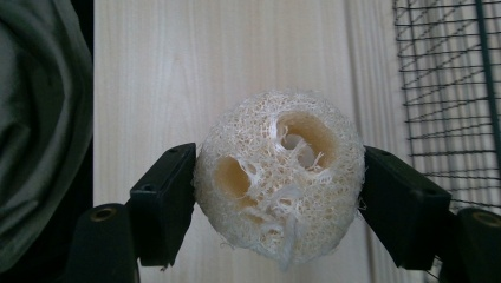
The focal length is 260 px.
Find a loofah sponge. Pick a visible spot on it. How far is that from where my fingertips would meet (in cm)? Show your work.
Where the fingertips would meet: at (270, 156), depth ≈ 11.2 cm
Loofah sponge: at (279, 179), depth ≈ 7.9 cm
Ahead = object depth - fingertip depth = 7.9 - 11.2 = -3.3 cm
Right of the fingertips ≈ 0.0 cm
Down from the fingertips ≈ 0.5 cm
Distance = √(ahead² + right² + down²) = √((-3.3)² + 0.0² + 0.5²) = 3.3 cm
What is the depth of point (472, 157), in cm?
19.1
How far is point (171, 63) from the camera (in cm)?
21.1
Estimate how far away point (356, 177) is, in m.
0.084
